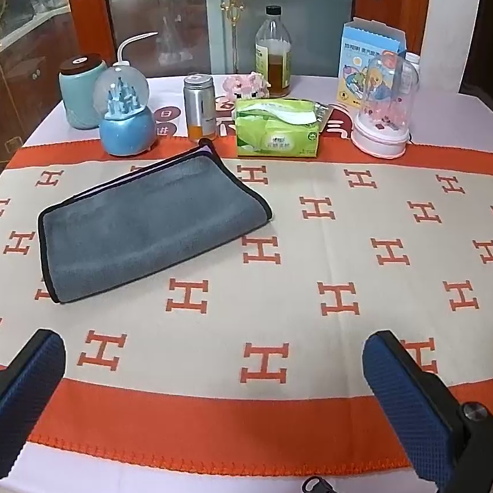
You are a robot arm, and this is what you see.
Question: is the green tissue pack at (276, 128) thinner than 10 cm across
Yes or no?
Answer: no

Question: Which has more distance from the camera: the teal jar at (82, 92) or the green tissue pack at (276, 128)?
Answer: the teal jar

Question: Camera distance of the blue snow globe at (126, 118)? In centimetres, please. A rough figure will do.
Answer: 56 cm

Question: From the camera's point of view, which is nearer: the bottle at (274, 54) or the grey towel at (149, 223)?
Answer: the grey towel

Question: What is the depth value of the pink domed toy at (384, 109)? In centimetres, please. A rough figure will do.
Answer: 53 cm

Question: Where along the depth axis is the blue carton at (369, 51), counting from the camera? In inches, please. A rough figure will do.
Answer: 23 in

